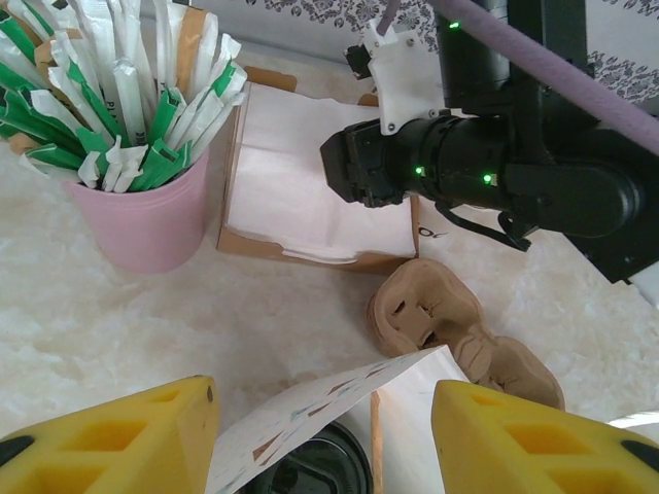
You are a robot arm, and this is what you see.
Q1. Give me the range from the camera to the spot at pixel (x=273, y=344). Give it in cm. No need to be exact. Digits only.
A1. 41

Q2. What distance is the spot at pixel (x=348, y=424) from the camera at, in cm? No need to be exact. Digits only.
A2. 30

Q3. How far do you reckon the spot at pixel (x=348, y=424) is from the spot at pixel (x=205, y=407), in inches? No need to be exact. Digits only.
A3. 9

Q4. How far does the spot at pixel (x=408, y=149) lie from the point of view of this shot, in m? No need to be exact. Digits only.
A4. 0.28

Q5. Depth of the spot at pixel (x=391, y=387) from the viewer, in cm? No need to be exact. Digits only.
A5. 22

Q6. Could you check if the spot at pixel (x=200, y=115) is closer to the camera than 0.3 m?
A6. yep

